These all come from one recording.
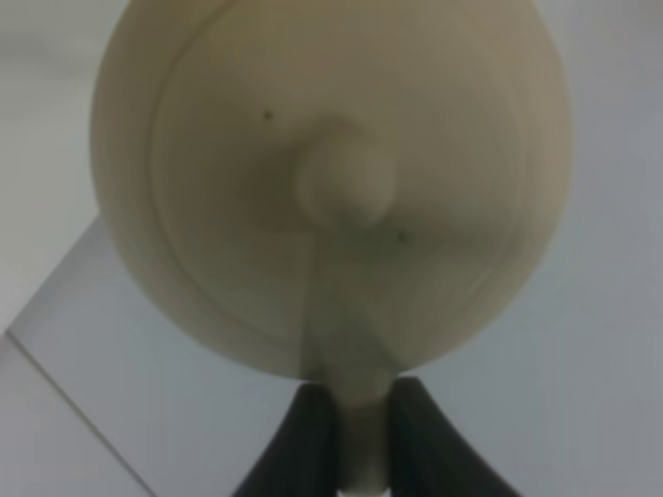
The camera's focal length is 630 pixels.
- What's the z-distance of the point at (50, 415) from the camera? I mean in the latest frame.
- 39.7 centimeters.
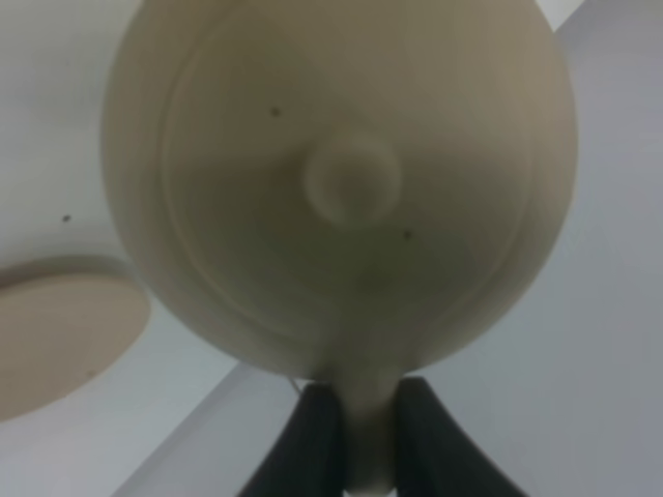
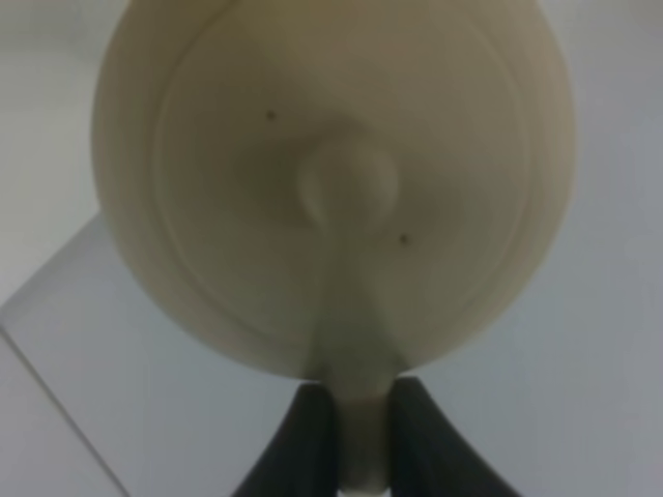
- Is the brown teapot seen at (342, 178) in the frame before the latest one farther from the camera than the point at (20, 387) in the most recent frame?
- No.
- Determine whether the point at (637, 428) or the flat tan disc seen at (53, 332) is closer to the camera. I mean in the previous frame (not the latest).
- The flat tan disc seen at (53, 332).
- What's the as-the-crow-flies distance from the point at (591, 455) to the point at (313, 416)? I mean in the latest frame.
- 25.2 centimeters.
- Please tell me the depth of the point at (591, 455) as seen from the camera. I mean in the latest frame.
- 30.6 centimeters.
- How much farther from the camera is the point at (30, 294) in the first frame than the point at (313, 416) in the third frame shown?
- 23.9 centimeters.
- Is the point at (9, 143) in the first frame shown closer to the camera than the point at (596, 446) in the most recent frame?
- Yes.
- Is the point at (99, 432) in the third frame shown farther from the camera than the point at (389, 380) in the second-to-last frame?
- Yes.
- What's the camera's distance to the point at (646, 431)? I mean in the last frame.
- 28.8 centimeters.
